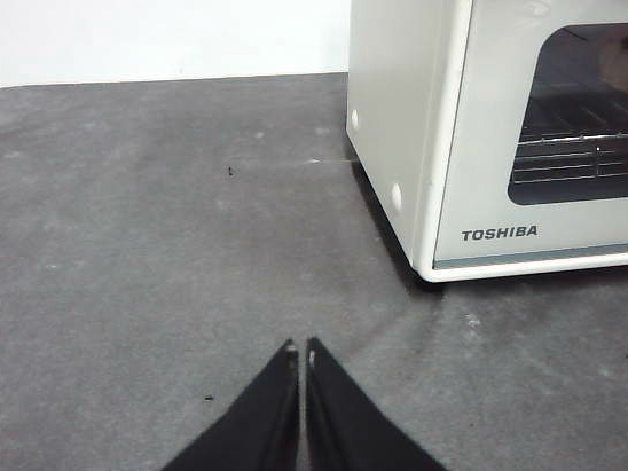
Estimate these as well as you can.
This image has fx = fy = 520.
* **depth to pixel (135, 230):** 38 centimeters.
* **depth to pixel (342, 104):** 59 centimeters.
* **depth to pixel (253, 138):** 52 centimeters.
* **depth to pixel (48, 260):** 35 centimeters.
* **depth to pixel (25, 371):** 27 centimeters.
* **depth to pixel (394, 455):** 7 centimeters.
